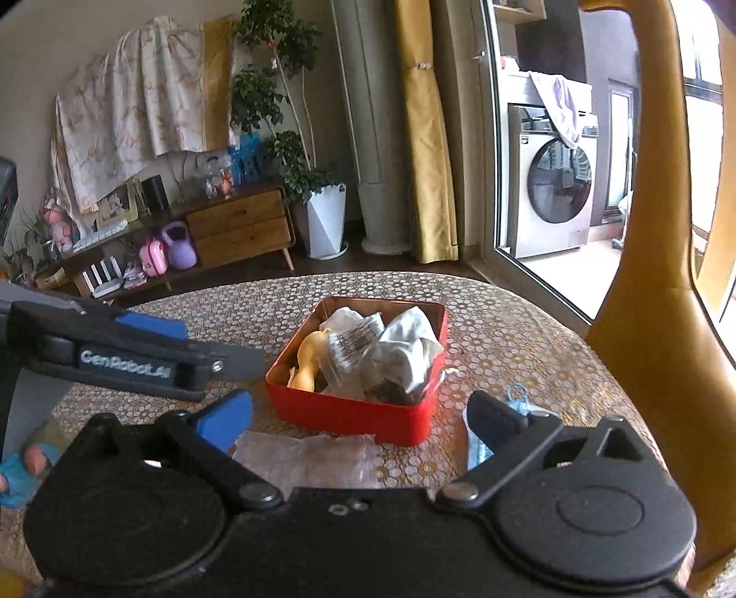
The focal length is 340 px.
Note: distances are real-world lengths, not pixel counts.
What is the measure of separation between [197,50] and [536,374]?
6.561ft

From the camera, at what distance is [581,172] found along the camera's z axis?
1.42m

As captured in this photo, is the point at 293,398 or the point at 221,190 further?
the point at 221,190

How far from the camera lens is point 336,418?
343mm

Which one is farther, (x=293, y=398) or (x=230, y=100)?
(x=230, y=100)

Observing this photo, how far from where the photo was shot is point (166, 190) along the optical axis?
1672 millimetres

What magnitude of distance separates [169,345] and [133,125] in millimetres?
1967

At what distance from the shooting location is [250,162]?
5.486ft

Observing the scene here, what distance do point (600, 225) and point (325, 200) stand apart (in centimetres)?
168.5

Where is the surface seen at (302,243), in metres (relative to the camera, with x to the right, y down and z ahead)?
(-0.333, -0.409, 1.904)

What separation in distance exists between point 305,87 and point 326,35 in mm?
310

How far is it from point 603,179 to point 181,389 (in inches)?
88.39

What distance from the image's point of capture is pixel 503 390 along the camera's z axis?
37.3 cm

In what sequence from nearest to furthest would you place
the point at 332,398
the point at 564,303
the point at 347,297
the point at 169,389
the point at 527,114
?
1. the point at 169,389
2. the point at 332,398
3. the point at 347,297
4. the point at 564,303
5. the point at 527,114

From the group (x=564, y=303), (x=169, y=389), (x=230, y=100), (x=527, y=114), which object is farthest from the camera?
(x=230, y=100)

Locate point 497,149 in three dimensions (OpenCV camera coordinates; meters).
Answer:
(0.567, -0.687, 1.228)

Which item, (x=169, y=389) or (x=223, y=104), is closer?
(x=169, y=389)

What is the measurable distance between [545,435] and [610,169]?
230.2cm

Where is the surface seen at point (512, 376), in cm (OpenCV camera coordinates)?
(18.5, 7.6, 38.9)

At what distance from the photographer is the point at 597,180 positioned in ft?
5.11

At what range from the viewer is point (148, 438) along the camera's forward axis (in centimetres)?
7.6

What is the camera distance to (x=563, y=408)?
1.095 ft

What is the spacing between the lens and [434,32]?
1.07 metres
